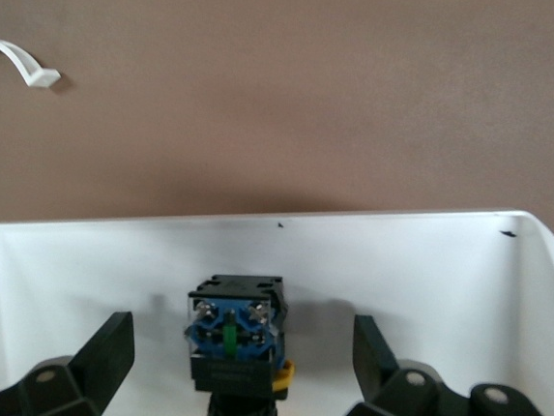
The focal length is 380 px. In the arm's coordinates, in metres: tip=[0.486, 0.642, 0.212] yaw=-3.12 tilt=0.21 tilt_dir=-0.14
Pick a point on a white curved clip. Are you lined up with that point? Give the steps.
White curved clip: at (38, 76)
Going straight down, the gripper lands at: (246, 321)
Gap right in the picture ~ -0.271 m
Gap up in the picture ~ 0.156 m
Picture right, in the arm's axes = (cos(yaw), sin(yaw)) = (cos(-3.12), sin(-3.12)) = (-1.000, -0.022)
Picture up, in the arm's axes = (-sin(yaw), cos(yaw)) = (0.022, -1.000)
Move = gap right * picture right + gap up * picture up = -0.271 * (-1.000, -0.022) + 0.156 * (0.022, -1.000) = (0.274, -0.150) m
Target = tip + move = (0.486, 0.642) + (0.274, -0.150) = (0.760, 0.492) m
Length of the move = sqrt(0.274**2 + (-0.150)**2) = 0.312 m
Lined up (within 0.02 m)? 0.312 >= 0.02, so no
